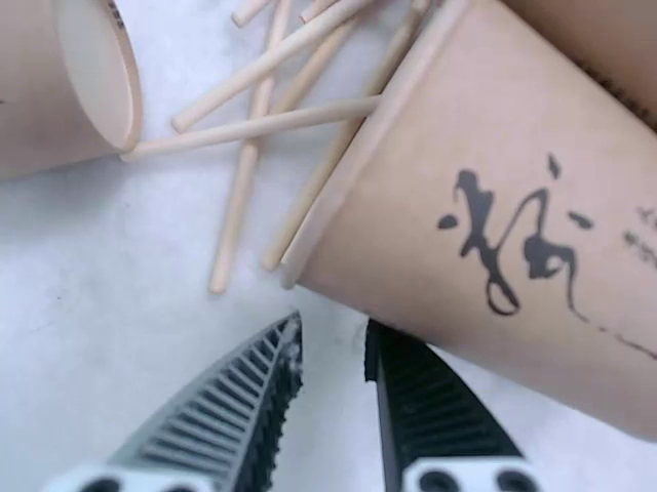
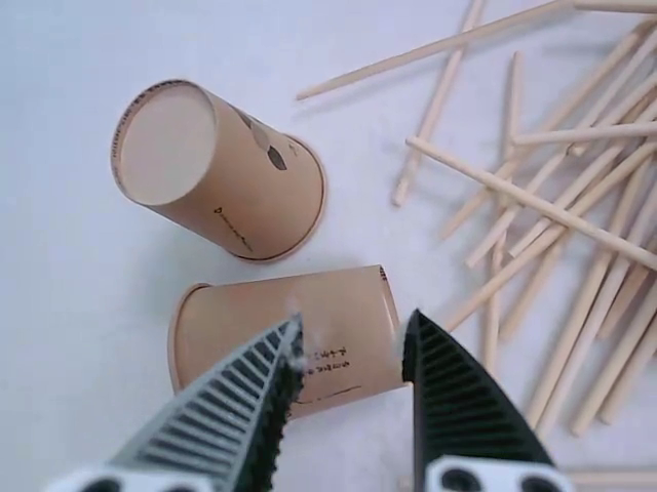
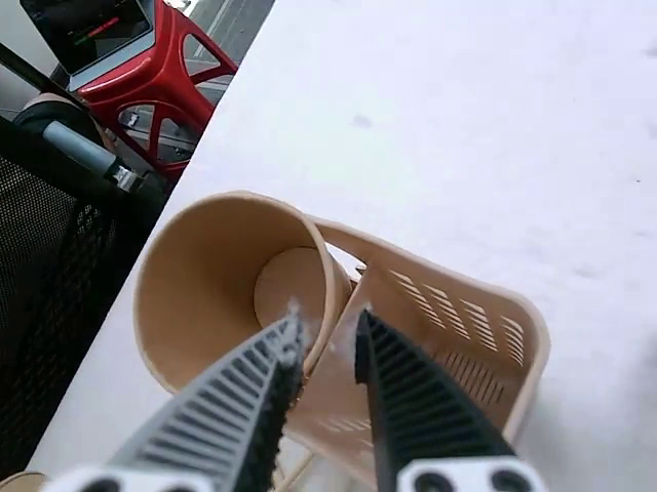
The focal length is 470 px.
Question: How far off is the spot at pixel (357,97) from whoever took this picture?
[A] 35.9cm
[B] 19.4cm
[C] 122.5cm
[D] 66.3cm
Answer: A

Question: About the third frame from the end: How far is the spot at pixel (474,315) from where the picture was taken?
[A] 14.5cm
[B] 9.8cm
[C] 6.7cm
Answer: B

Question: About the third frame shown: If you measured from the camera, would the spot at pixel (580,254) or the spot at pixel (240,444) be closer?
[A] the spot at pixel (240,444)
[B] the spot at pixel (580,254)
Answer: A

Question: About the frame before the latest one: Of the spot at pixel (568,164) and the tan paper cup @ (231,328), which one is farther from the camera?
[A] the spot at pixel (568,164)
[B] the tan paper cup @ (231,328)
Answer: A

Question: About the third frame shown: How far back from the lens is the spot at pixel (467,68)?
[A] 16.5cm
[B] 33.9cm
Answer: B

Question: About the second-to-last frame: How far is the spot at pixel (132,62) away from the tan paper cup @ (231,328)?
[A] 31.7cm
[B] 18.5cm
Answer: B

